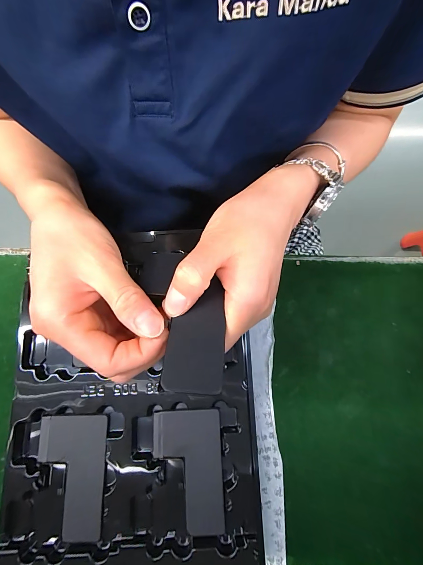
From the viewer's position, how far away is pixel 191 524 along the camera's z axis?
0.757ft

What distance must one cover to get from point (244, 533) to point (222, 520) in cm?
1.9

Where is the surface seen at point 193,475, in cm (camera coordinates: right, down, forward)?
(-1.6, 16.5, 23.9)

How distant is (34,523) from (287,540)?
0.731 feet

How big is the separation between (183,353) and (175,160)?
147 mm

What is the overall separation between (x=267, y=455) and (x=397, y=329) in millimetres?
188

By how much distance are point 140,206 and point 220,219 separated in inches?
5.69

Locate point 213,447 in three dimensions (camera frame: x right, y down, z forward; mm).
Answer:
(2, 143, 243)

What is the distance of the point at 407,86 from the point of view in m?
0.231

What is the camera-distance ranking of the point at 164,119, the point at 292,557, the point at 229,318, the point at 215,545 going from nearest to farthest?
the point at 229,318 < the point at 164,119 < the point at 215,545 < the point at 292,557

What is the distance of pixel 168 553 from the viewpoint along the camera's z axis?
0.221 m

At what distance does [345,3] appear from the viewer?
0.153 m

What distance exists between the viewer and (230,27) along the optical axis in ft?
0.520

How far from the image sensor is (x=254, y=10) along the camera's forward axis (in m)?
0.151

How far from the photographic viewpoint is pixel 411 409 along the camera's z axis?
28.4 centimetres

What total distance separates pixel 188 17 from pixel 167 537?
14.45 inches

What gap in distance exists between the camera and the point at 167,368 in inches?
5.82

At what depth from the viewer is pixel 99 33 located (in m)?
0.161

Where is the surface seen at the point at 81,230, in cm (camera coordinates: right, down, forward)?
(-7.9, -3.2, 17.0)

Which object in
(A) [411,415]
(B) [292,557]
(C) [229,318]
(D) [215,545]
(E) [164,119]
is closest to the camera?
(C) [229,318]

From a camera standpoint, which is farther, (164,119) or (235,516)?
(235,516)

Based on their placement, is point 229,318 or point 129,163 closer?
point 229,318

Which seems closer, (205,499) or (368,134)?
(205,499)
